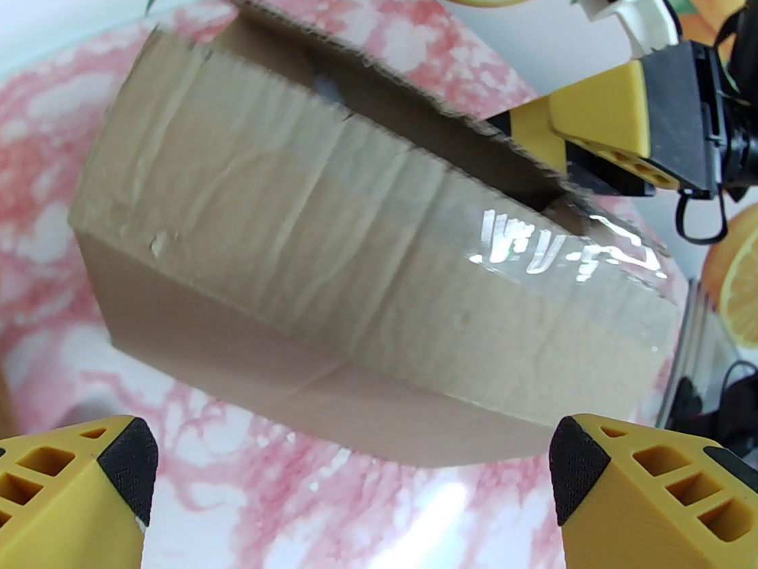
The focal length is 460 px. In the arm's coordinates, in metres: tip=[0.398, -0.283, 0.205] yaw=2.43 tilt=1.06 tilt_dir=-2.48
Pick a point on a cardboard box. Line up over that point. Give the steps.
Cardboard box: at (349, 263)
Spot straight below the gripper: (223, 457)
Offset right in the picture ≈ 0.009 m
Offset up in the picture ≈ 0.048 m
Picture right, in the arm's axes = (cos(yaw), sin(yaw)) = (cos(2.43), sin(2.43)) = (-0.757, 0.653)
Picture up, in the arm's axes = (-sin(yaw), cos(yaw)) = (-0.653, -0.757)
Move = offset right × picture right + offset up × picture up = 0.009 × (-0.757, 0.653) + 0.048 × (-0.653, -0.757) = (-0.038, -0.030) m
Goal = tip + move = (0.398, -0.283) + (-0.038, -0.030) = (0.360, -0.313) m
Length of the move = √((-0.038)² + (-0.030)²) = 0.048 m
Lined up to begin with (within 0.02 m)? 0.048 ≥ 0.02, so no
